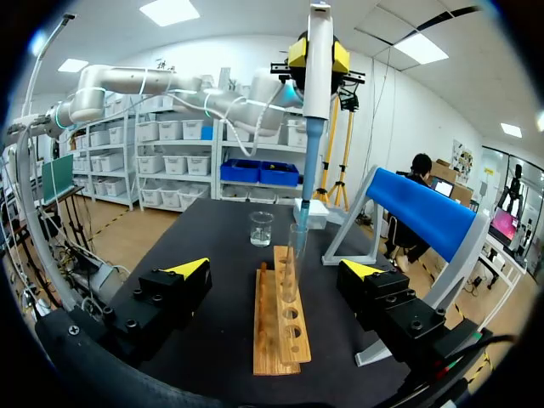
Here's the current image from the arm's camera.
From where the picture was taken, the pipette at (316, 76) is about 5in away.
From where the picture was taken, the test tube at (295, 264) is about 8in away.
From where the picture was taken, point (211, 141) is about 70in away.
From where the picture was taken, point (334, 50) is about 5in away.
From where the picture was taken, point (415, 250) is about 54in away.
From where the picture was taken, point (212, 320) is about 10in away.
